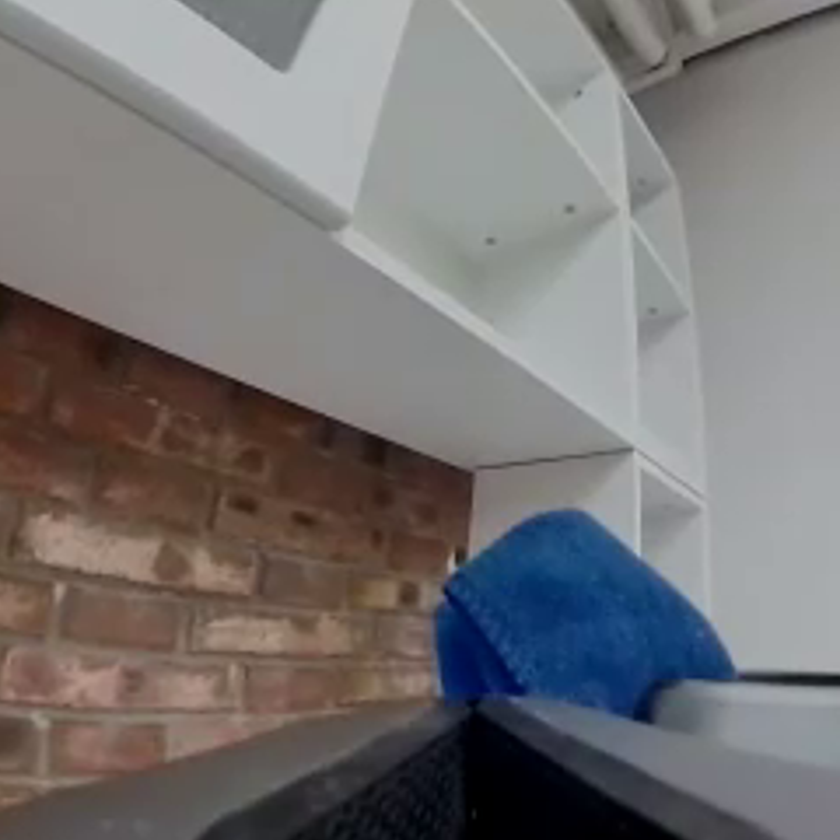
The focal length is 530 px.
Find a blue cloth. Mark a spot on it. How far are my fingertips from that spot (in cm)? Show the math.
Where the fingertips would meet: at (502, 669), depth ~ 11.0 cm
Blue cloth: at (554, 617), depth ~ 13.5 cm
Forward = object depth - fingertip depth = 13.5 - 11.0 = 2.5 cm
Right of the fingertips ~ 1.6 cm
Down from the fingertips ~ -0.2 cm
Total distance = sqrt(forward**2 + right**2 + down**2) = sqrt(2.5**2 + 1.6**2 + (-0.2)**2) = 3.0 cm
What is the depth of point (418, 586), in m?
0.710
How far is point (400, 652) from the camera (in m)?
0.664
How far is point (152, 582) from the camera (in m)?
0.444
